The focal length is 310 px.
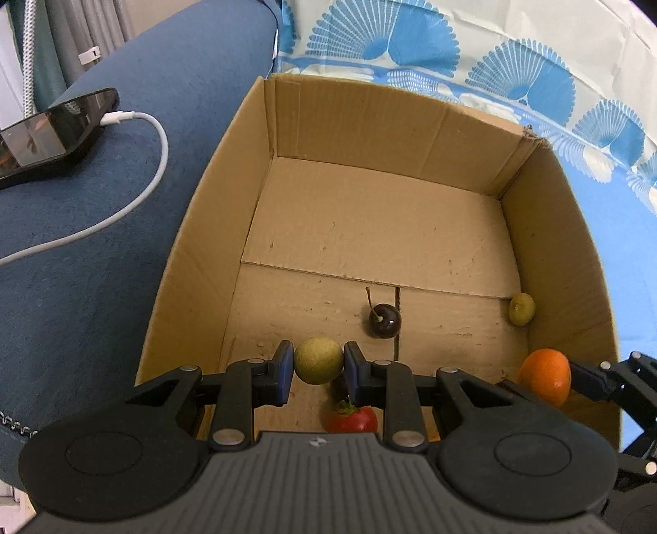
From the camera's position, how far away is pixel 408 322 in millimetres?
240

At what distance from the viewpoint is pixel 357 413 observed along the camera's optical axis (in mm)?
178

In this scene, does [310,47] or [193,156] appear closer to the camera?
[193,156]

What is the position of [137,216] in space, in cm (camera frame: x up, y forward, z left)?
(3.5, 16.2, 11.3)

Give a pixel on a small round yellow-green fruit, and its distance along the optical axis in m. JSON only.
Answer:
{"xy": [318, 360], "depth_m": 0.129}

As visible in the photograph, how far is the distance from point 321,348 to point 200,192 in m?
0.106

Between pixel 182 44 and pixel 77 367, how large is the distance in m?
0.317

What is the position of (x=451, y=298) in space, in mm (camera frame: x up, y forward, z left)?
(-22, 250, -114)

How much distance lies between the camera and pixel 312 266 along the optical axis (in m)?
0.254

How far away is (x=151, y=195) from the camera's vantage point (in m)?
0.171

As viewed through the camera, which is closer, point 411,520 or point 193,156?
point 411,520

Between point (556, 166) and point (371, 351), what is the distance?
24.1 centimetres

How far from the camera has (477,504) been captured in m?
0.037

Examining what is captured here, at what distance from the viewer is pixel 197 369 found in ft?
0.306

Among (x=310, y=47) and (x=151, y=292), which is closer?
(x=151, y=292)

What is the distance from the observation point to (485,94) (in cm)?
44.6

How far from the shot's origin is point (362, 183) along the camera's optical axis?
0.979 feet

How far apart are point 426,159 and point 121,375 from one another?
0.318 metres
